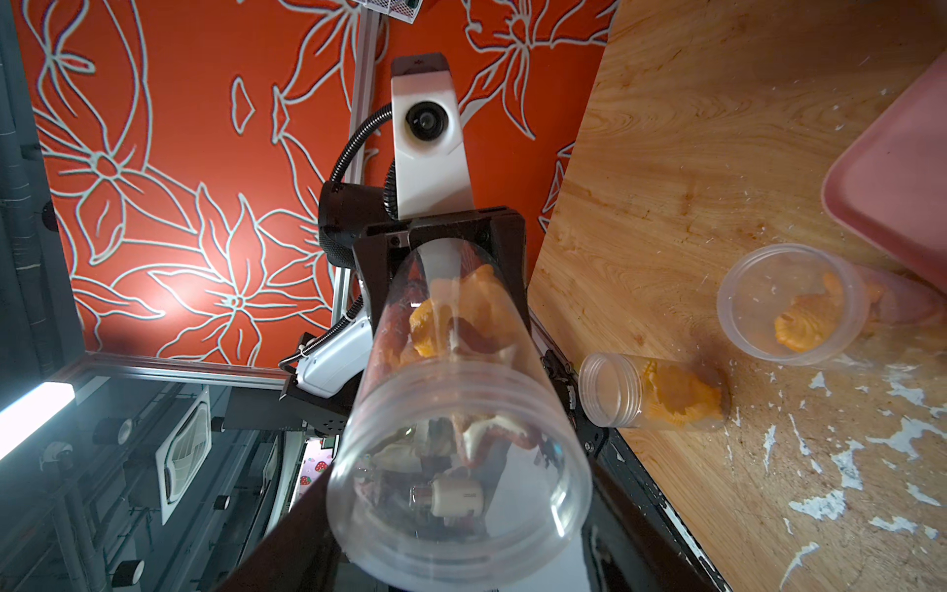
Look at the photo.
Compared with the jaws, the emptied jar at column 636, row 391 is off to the right.
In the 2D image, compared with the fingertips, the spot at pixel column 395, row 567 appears lower.
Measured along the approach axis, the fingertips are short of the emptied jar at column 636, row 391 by 16.0 cm.
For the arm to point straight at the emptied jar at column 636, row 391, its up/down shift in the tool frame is 11.6 cm down.
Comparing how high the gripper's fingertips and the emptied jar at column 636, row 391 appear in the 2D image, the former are lower.
